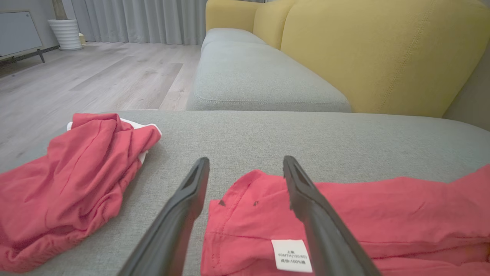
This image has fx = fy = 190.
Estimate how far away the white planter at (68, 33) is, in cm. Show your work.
Physical span ≈ 28.2 cm
Endpoints: (55, 36), (78, 31)
Apparent span = √((78 − 55)² + (36 − 31)²) = 24 px
Depth = focal length × physical span ÷ apparent span = 190 × 28.2 ÷ 24 = 223.2 cm
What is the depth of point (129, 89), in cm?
144.6
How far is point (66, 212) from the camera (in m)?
0.148
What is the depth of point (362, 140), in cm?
32.7
